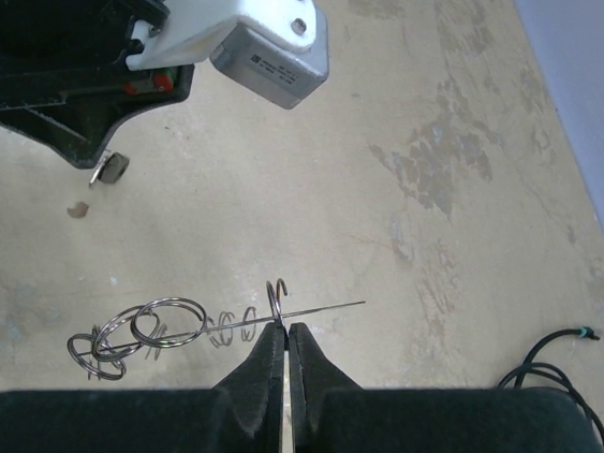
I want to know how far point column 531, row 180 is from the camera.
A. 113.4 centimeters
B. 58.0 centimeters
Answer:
B. 58.0 centimeters
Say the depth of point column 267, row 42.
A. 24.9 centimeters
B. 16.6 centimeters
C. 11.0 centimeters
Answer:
B. 16.6 centimeters
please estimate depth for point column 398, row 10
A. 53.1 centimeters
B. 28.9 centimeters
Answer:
A. 53.1 centimeters
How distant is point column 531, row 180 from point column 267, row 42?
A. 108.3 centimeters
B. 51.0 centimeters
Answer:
B. 51.0 centimeters
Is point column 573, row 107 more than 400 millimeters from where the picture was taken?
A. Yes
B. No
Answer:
A. Yes
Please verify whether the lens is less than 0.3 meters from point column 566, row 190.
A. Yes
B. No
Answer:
B. No
